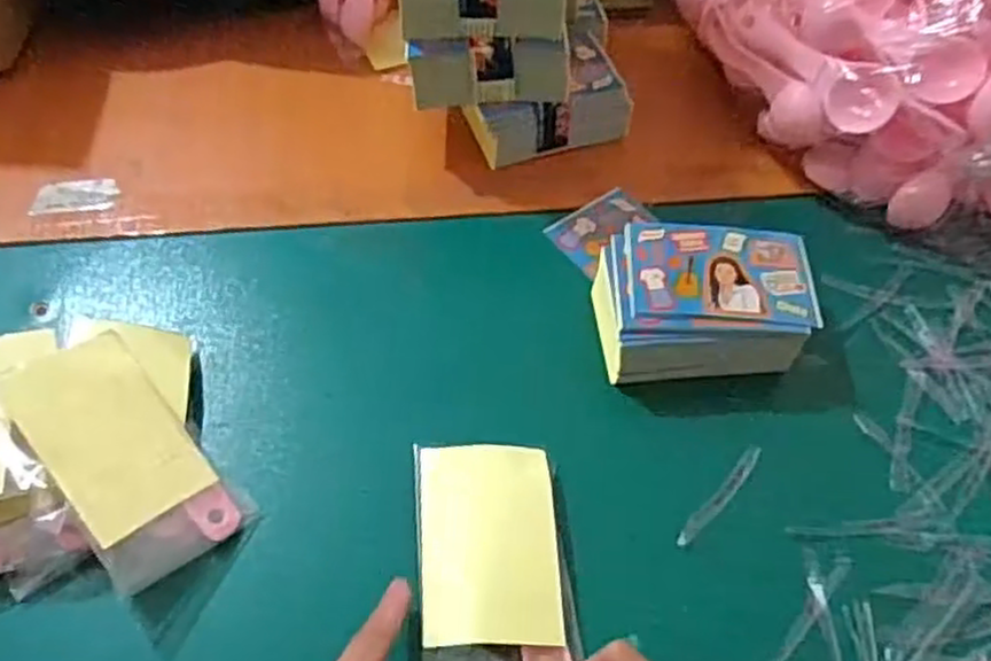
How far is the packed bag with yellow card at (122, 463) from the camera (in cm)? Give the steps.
Edges: (57, 350), (191, 563)
Actual span ≈ 11.6 cm
Span in the image = sqrt((191 - 57)^2 + (563 - 350)^2) = 252 px
Focal length ≈ 830 px
Distance from the camera = focal length * actual span / span in the image = 830 * 11.6 / 252 = 38.2 cm
